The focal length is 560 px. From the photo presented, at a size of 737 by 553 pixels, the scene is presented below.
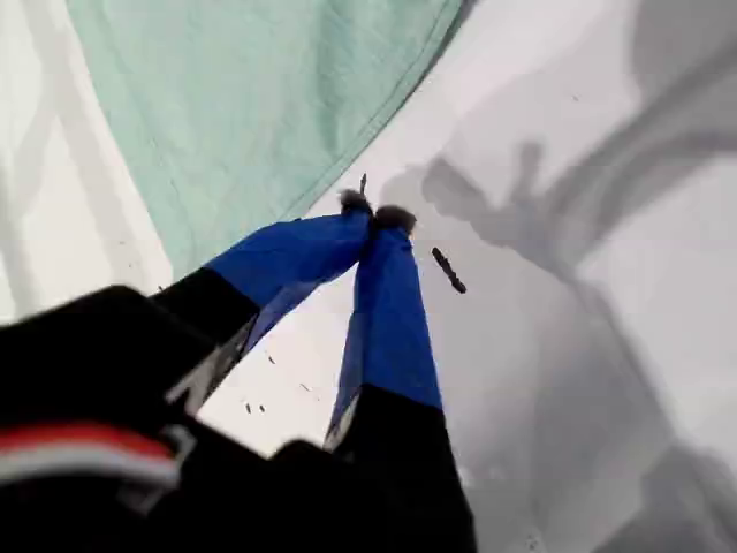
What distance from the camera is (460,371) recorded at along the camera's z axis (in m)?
0.20

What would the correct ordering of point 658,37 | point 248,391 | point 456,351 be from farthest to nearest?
point 248,391
point 456,351
point 658,37

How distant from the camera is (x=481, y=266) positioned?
7.35 inches

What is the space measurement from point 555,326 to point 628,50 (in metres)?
0.08

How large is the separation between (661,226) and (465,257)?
0.06 metres

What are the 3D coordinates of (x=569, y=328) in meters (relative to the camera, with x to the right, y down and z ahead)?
(0.062, 0.016, 0.171)

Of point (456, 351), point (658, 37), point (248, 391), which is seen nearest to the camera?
point (658, 37)

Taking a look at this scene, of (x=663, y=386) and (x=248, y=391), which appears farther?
(x=248, y=391)

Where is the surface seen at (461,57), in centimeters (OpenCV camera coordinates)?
(3.0, -6.8, 17.6)

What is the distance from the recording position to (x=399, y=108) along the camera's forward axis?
0.19 metres

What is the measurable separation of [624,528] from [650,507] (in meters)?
0.01

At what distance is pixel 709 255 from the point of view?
143mm

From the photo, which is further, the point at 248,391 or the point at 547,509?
the point at 248,391

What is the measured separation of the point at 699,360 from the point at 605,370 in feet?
0.08

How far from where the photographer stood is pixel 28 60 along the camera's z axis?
0.40m

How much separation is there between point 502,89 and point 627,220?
53 mm

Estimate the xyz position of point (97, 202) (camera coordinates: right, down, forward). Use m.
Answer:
(-0.177, -0.049, 0.376)

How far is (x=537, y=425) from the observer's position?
185mm

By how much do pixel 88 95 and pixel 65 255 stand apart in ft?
0.42

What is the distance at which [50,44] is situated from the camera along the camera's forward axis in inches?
14.76

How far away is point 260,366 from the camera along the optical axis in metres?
0.29

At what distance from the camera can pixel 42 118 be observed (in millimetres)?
403
